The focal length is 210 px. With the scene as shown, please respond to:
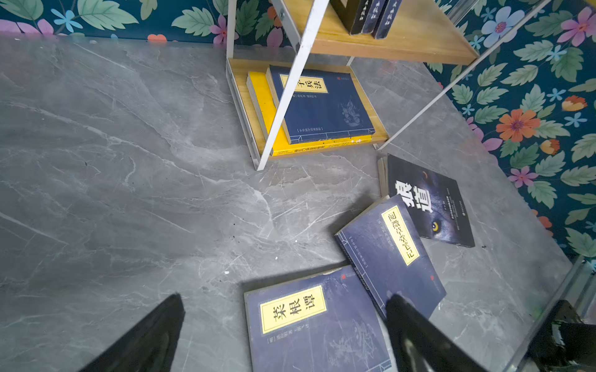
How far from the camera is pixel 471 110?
0.707 m

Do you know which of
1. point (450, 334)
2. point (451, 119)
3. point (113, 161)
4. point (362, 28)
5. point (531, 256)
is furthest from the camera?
point (451, 119)

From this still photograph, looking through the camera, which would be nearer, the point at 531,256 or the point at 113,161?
the point at 113,161

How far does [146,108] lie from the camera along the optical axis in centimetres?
32.4

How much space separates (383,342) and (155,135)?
43.5 centimetres

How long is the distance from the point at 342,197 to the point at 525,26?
2.373 ft

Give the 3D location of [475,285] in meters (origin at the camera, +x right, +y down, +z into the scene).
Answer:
(0.366, 0.180, 0.405)

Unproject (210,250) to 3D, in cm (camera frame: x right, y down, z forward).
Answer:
(-10.1, 7.8, 27.2)

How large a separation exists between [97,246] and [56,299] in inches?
2.12

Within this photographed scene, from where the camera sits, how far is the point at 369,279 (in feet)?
1.035

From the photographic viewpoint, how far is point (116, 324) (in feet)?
0.709

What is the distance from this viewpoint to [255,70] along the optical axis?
37.8 cm

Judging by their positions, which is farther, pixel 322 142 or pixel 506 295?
pixel 506 295

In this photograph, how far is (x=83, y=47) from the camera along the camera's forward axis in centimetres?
33.3

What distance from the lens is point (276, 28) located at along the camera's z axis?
0.469 m

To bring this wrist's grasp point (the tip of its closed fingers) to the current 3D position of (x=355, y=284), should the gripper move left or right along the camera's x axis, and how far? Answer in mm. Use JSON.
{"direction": "right", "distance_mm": 100}

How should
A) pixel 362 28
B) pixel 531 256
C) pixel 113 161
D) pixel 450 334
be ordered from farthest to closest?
1. pixel 531 256
2. pixel 450 334
3. pixel 113 161
4. pixel 362 28

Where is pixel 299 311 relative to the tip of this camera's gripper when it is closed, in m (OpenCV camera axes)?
(0.014, 0.097, 0.169)

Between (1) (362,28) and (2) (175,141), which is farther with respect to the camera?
(2) (175,141)

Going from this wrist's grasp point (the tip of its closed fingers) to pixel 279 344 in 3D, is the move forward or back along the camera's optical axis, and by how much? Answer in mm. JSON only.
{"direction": "forward", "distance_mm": 149}

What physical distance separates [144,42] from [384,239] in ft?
1.744

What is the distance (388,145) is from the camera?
491mm

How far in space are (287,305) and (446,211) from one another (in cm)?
39.6

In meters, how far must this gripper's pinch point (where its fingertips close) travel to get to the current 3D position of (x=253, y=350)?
0.188

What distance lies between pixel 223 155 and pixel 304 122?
0.140m

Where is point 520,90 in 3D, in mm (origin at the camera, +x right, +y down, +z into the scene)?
(672, -262, 603)

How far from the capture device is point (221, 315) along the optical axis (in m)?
0.249
